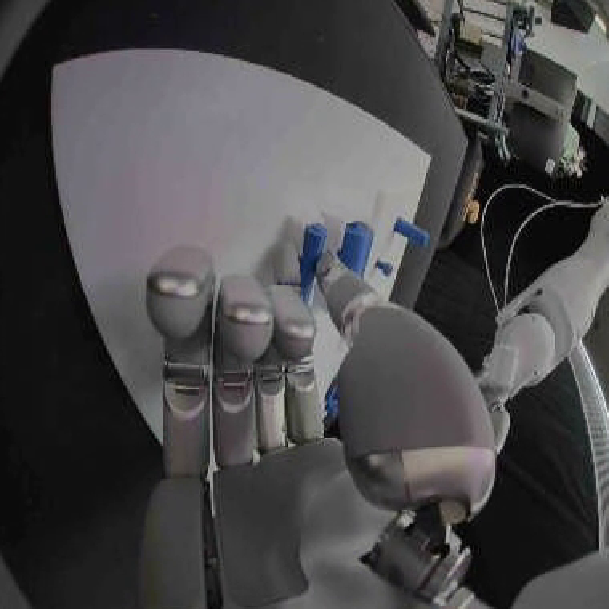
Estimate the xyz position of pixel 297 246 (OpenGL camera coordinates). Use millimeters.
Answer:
(-5, 33, -149)

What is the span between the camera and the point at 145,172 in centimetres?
6.7

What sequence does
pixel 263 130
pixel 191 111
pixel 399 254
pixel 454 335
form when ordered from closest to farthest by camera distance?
pixel 191 111 → pixel 263 130 → pixel 399 254 → pixel 454 335

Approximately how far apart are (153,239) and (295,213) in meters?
0.085

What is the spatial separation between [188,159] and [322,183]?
89 millimetres

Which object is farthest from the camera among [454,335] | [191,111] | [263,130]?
[454,335]

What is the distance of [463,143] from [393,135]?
461 millimetres

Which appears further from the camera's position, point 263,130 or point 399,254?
point 399,254

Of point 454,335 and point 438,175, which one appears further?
point 454,335

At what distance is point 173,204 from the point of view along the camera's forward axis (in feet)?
0.268

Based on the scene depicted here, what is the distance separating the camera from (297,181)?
12.4 cm

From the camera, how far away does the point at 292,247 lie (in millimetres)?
145

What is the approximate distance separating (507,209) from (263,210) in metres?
3.268

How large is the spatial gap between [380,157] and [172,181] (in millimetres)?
171

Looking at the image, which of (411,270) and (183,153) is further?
(411,270)

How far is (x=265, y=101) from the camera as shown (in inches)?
3.49

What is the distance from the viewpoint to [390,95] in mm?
148

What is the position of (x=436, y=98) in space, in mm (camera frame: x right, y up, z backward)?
(174, 229, -208)

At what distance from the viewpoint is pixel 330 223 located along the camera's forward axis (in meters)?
0.162

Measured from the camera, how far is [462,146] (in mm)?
404

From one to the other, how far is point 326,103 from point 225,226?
0.086 m

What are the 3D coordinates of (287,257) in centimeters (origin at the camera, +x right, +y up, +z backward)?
(-1.1, 2.6, -14.6)

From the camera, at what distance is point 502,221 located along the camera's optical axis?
1.973 metres
